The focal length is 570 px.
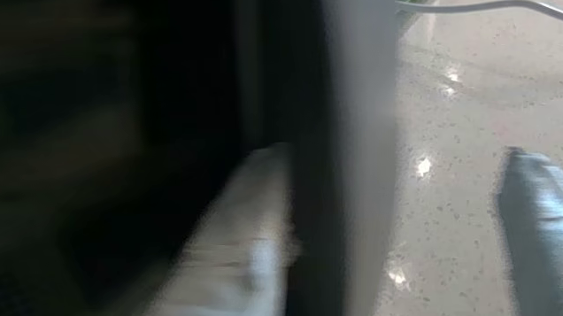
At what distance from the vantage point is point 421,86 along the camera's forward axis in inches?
20.12

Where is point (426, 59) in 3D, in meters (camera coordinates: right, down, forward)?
(0.143, -0.096, 0.556)

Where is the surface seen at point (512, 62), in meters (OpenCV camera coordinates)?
(0.223, -0.092, 0.536)

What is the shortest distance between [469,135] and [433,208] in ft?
0.32

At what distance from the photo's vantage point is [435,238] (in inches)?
13.74

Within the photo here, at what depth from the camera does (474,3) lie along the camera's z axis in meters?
0.62

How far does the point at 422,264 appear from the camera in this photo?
33.2 centimetres

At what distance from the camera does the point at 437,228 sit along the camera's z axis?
356 mm

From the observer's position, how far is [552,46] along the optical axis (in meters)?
0.55

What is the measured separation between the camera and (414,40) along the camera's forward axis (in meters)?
0.58

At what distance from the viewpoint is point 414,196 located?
0.38 m

